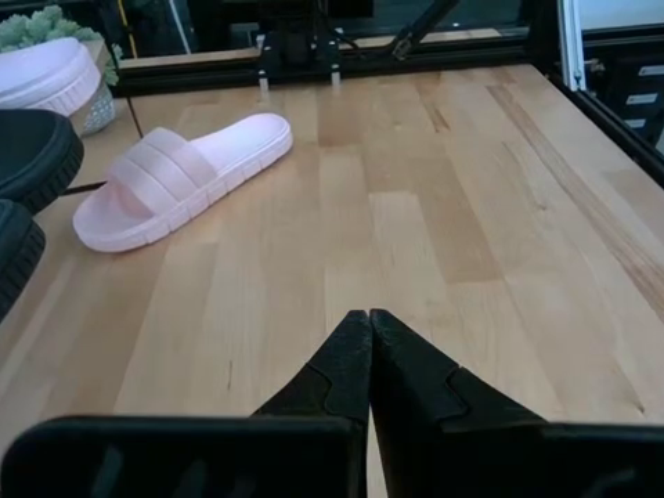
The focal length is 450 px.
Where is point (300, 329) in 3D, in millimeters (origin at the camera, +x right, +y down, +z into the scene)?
(-23, 59, 324)

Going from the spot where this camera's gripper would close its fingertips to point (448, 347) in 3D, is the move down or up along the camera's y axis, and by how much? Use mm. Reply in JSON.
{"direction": "down", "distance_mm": 47}

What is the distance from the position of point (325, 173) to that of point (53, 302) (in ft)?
0.922

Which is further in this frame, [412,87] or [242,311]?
[412,87]

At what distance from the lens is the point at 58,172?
0.186m

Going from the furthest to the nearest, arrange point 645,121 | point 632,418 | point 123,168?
point 645,121
point 123,168
point 632,418

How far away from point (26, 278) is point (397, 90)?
57.6cm

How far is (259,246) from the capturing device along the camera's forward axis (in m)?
0.398

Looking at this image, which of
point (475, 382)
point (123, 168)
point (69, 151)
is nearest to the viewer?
point (475, 382)

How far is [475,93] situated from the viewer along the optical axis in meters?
0.614

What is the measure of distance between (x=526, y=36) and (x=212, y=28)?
24.77 inches

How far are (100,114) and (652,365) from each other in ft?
2.113

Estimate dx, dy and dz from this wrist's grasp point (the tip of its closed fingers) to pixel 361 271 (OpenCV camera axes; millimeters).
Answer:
(15, -2, 257)

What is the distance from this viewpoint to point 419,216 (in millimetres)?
416

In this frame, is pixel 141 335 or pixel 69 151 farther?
pixel 141 335

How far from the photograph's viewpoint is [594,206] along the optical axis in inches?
16.15

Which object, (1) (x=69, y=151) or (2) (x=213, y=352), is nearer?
(1) (x=69, y=151)

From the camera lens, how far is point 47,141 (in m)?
0.191

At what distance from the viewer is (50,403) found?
11.47 inches

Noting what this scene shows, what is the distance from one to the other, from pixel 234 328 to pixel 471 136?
14.12 inches

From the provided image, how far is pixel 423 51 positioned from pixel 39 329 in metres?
0.627

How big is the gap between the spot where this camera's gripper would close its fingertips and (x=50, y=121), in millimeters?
187

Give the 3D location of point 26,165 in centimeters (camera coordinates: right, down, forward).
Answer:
(-12.2, -3.4, 17.8)

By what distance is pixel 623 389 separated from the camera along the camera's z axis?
274mm

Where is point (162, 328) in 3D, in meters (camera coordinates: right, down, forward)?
(-0.127, 0.060, 0.334)

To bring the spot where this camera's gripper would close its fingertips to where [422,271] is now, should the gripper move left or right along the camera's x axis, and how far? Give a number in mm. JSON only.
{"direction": "right", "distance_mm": 64}

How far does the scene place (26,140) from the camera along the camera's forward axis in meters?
0.194
